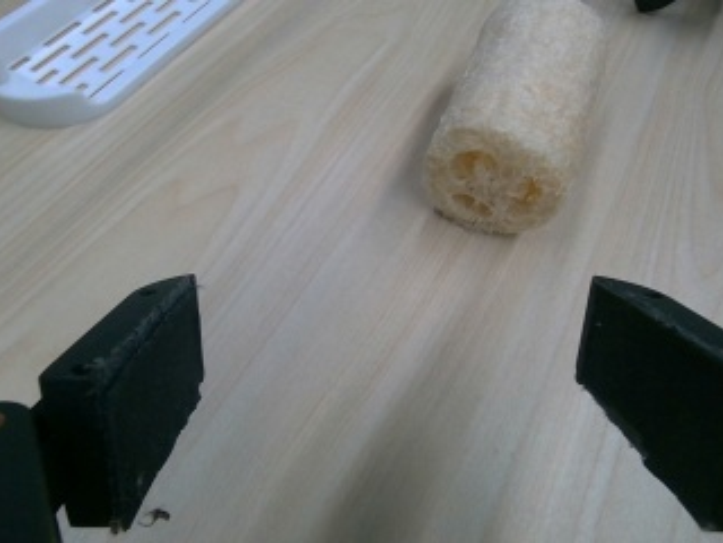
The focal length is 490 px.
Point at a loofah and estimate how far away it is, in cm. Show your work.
Pixel: (514, 111)
Edge pixels: (456, 83), (579, 140)
Apparent size = √((579 − 456)² + (140 − 83)²) = 136 px
Physical size ≈ 4.4 cm
Distance from the camera = focal length × physical size ÷ apparent size = 490 × 4.4 ÷ 136 = 15.9 cm
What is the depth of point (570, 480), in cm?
14.0
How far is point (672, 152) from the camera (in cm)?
20.5
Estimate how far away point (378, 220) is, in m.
0.184
